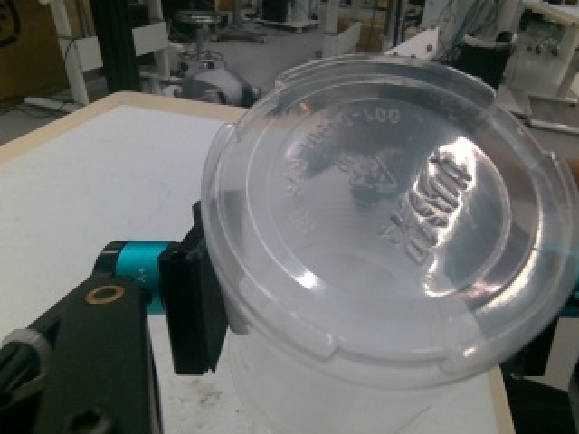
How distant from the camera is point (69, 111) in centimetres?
213.1

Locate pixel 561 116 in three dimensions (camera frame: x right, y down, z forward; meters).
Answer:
(1.940, -0.715, 2.669)

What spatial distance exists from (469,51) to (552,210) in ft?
9.353

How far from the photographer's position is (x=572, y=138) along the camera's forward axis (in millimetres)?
2457

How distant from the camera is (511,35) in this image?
2.538 m

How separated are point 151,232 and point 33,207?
12.4 cm

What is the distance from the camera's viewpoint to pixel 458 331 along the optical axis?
6.6cm

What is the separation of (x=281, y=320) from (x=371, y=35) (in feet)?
11.696

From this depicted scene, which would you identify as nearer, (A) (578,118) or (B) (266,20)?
(A) (578,118)

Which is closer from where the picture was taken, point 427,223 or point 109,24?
point 427,223

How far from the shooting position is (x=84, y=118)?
24.54 inches

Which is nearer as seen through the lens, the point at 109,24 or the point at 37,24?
the point at 109,24

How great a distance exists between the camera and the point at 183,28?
10.178 feet

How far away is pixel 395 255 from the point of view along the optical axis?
7.4cm

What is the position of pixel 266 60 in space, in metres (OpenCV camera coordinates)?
(-0.185, -1.325, 3.335)

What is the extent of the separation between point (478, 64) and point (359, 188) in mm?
2891

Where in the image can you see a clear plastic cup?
(389, 217)

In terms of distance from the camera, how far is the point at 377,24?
3.279 metres
